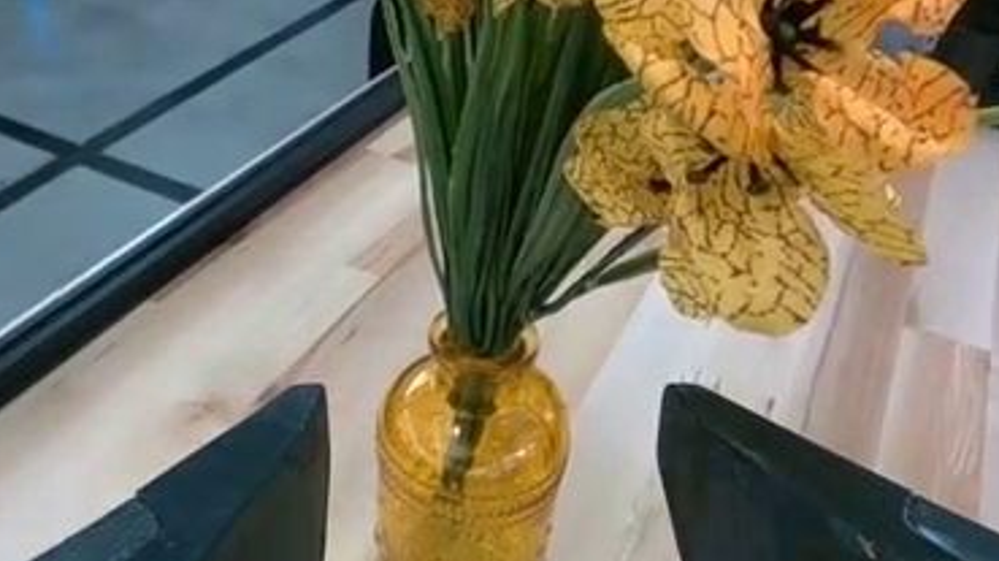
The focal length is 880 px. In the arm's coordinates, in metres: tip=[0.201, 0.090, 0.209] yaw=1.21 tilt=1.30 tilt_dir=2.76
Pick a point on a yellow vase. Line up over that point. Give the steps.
Yellow vase: at (467, 491)
Going straight down, the gripper lands: below the picture
Error right in the picture ≈ 0.013 m
Error up in the picture ≈ 0.101 m
Picture right, in the arm's axes = (cos(yaw), sin(yaw)) = (cos(1.21), sin(1.21)) = (0.353, 0.936)
Picture up, in the arm's axes = (-sin(yaw), cos(yaw)) = (-0.936, 0.353)
Move = error right × picture right + error up × picture up = 0.013 × (0.353, 0.936) + 0.101 × (-0.936, 0.353) = (-0.090, 0.048) m
Goal = tip + move = (0.201, 0.090) + (-0.090, 0.048) = (0.111, 0.138) m
Length of the move = √((-0.090)² + 0.048²) = 0.102 m
Already lined up (within 0.02 m)? 0.102 ≥ 0.02, so no
